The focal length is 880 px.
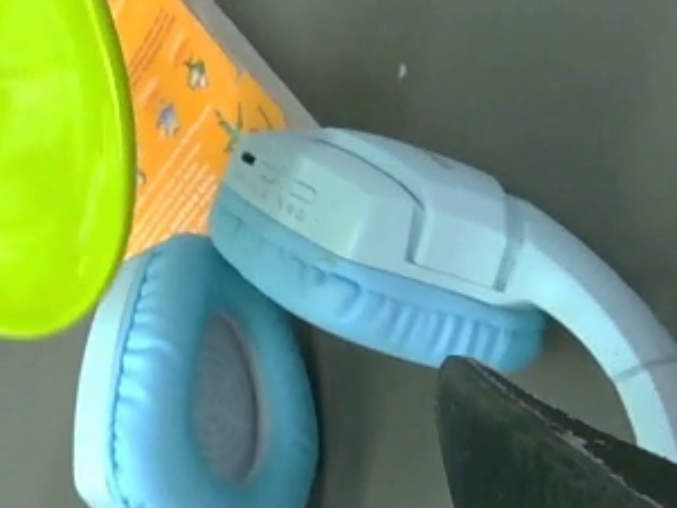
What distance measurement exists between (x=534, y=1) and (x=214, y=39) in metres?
0.14

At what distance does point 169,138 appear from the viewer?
1.346 feet

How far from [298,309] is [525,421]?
0.453 ft

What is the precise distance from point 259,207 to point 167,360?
0.06 m

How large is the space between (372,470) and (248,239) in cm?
10.9

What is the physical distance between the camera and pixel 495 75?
13.12 inches

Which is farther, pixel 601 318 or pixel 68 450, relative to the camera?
pixel 68 450

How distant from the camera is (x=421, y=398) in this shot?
0.32 meters

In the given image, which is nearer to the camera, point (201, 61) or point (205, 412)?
point (205, 412)

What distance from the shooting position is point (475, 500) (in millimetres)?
134

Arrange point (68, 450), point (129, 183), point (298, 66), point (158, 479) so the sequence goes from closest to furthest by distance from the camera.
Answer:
point (129, 183) → point (158, 479) → point (298, 66) → point (68, 450)

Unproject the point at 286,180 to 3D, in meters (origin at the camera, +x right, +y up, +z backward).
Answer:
(-0.016, 0.021, -0.261)

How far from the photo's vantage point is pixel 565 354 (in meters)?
0.29

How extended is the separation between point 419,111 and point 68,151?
171 mm

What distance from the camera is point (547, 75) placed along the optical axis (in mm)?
321

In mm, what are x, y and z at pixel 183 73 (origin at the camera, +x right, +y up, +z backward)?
(-74, 86, -411)

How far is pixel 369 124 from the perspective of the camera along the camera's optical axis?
363 mm

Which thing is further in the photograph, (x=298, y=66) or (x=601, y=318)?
(x=298, y=66)

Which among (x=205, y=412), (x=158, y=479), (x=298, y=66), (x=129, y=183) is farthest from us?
(x=298, y=66)

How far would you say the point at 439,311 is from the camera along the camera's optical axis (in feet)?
0.80

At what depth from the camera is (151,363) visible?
0.28 m

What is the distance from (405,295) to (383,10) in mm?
171

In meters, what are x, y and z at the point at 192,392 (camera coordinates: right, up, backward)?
(-0.049, -0.046, -0.288)
